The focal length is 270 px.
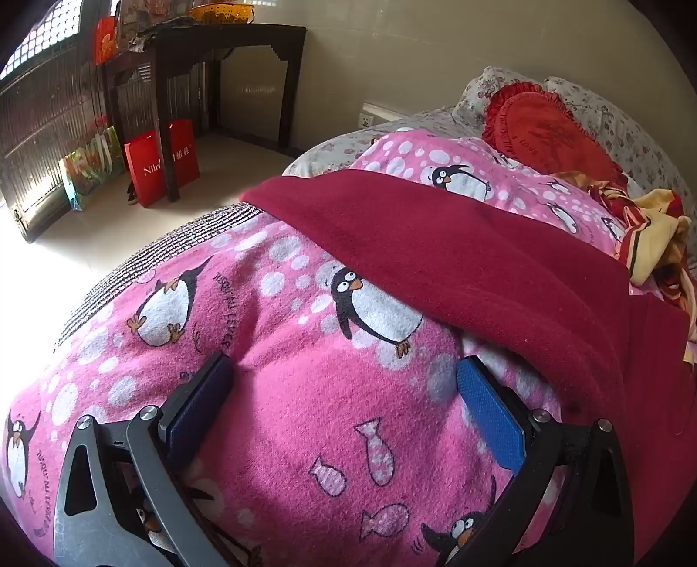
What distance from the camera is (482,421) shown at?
0.258 ft

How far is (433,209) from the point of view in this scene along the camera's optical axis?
16.1cm

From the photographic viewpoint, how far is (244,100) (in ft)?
4.602

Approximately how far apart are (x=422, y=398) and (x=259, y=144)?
180.8 cm

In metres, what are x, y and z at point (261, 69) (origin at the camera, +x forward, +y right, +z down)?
(1.187, -0.509, -1.320)

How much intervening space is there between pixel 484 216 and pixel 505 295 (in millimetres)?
75

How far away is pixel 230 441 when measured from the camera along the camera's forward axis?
73 mm

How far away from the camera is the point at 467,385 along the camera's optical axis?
92 mm

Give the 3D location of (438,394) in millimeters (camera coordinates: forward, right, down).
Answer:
(94, 36, 42)

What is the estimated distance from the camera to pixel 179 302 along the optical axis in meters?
0.111

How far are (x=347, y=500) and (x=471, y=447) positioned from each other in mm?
53

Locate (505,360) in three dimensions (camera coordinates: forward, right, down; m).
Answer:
(0.096, 0.068, 0.031)

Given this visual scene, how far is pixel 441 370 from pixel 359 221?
9.8 centimetres

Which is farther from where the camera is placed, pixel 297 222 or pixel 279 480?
pixel 297 222

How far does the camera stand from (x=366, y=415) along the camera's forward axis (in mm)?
85

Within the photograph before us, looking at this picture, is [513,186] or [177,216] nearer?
[513,186]

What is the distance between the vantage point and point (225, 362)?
0.091m

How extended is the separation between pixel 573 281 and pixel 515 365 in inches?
2.87

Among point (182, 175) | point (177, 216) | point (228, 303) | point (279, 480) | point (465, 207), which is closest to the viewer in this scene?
point (279, 480)

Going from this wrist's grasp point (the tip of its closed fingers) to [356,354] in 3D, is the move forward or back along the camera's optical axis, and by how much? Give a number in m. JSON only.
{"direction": "back", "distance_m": 0.030}

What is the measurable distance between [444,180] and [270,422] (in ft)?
0.696

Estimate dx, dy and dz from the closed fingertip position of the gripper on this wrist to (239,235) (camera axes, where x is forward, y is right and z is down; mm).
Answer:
(28, -66, -67)

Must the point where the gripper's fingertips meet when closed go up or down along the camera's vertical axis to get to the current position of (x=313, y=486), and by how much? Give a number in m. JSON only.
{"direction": "down", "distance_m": 0.027}

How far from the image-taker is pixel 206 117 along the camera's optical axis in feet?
5.039

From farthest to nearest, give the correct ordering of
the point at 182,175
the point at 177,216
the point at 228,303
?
the point at 182,175
the point at 177,216
the point at 228,303

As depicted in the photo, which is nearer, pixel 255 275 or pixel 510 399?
pixel 510 399

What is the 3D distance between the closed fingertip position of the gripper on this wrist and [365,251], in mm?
54
